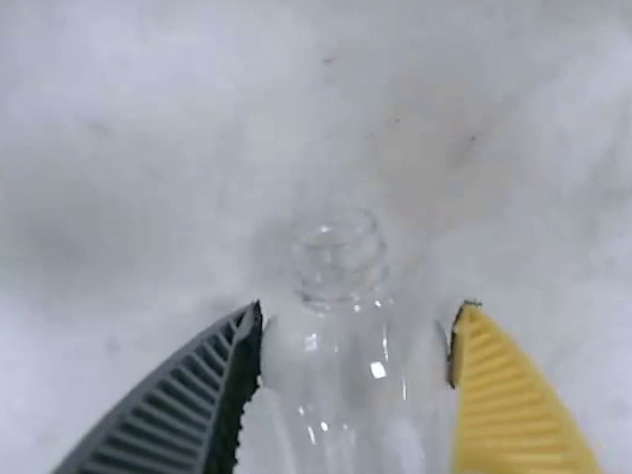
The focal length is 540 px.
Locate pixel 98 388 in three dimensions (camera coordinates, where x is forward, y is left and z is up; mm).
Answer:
(159, 64, -45)

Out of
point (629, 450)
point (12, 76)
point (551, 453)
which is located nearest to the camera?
point (551, 453)

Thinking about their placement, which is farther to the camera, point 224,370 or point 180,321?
point 180,321

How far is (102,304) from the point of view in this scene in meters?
0.146

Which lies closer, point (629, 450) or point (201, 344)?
point (201, 344)

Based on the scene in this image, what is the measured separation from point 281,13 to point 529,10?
0.050 meters

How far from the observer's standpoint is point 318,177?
5.04 inches

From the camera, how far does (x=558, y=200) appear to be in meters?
0.128

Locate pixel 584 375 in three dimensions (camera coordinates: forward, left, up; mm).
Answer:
(151, -75, -38)

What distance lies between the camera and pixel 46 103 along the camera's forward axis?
12.2 cm

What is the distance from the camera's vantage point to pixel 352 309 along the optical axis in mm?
129

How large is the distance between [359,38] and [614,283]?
0.088 m

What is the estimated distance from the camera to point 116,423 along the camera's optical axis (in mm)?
90

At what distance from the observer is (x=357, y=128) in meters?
0.122

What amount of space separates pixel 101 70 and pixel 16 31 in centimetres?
1.9

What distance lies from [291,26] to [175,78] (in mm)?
28

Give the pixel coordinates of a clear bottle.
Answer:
[341, 263]

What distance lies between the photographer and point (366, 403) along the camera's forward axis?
13.6 cm
